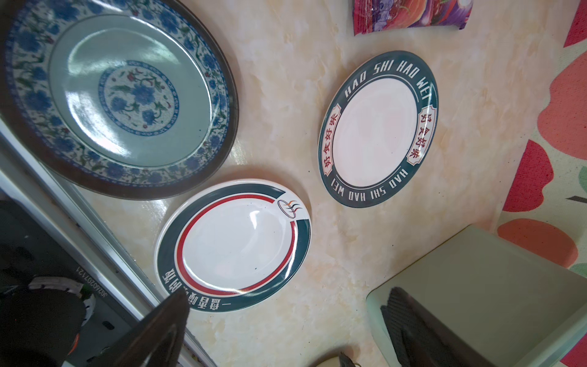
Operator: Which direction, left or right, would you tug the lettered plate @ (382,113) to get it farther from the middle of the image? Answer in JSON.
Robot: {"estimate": "right"}
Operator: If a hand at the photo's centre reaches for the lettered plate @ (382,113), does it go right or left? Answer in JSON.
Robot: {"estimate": "right"}
